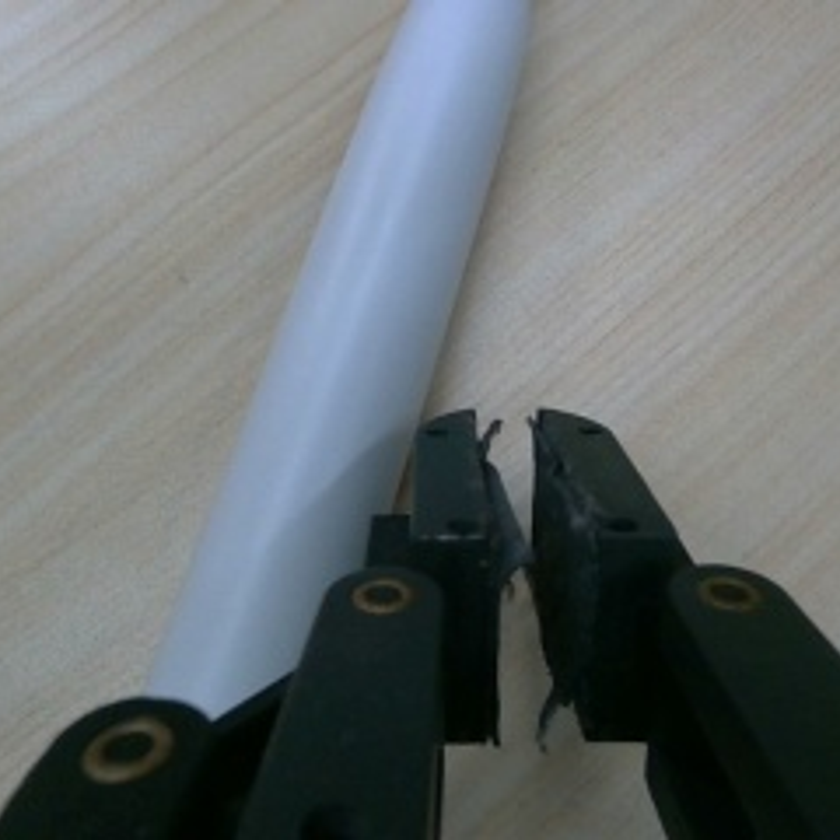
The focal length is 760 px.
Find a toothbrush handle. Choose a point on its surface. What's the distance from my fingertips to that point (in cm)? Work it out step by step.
Where the fingertips would meet: pixel (512, 470), depth: about 11.4 cm
Toothbrush handle: pixel (362, 334), depth: about 11.9 cm
Ahead = object depth - fingertip depth = 11.9 - 11.4 = 0.5 cm
Right of the fingertips: about -2.3 cm
Down from the fingertips: about -2.1 cm
Total distance = sqrt(ahead^2 + right^2 + down^2) = sqrt(0.5^2 + (-2.3)^2 + (-2.1)^2) = 3.2 cm
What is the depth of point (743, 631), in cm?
6.3
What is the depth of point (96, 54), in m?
0.155
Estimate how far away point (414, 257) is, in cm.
12.3
